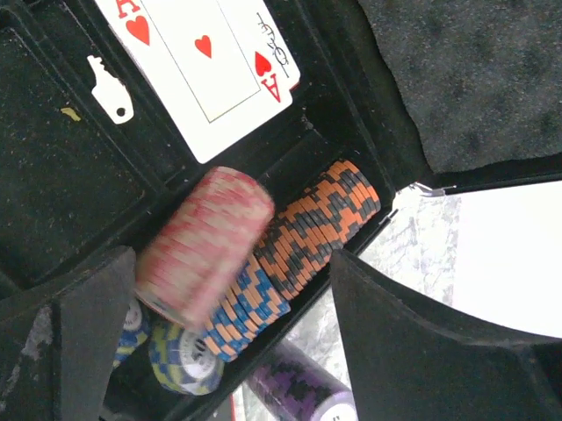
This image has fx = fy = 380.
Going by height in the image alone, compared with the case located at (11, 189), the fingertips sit lower.
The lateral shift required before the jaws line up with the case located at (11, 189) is 95 millimetres to the left.
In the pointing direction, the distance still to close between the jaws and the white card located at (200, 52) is 86 millimetres.
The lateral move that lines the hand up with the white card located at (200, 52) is 15 millimetres to the left.
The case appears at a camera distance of 164 millimetres.
